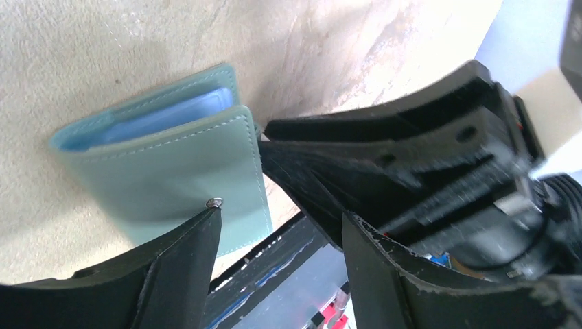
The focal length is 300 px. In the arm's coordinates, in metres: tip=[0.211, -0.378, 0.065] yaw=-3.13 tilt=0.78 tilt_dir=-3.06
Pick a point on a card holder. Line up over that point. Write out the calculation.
Card holder: at (160, 154)
Spot straight below the gripper: (263, 200)
Gap right in the picture: about -0.033 m
Gap up in the picture: about 0.043 m
Picture right, in the arm's axes = (cos(yaw), sin(yaw)) = (cos(-3.13), sin(-3.13)) = (-1.000, -0.012)
Picture up, in the arm's axes = (-sin(yaw), cos(yaw)) = (0.012, -1.000)
Move = gap right * picture right + gap up * picture up = -0.033 * (-1.000, -0.012) + 0.043 * (0.012, -1.000) = (0.034, -0.043) m
Target = tip + move = (0.211, -0.378) + (0.034, -0.043) = (0.245, -0.421) m
Length of the move = sqrt(0.034^2 + (-0.043)^2) = 0.055 m
Lined up to begin with (within 0.02 m)? 0.055 >= 0.02, so no
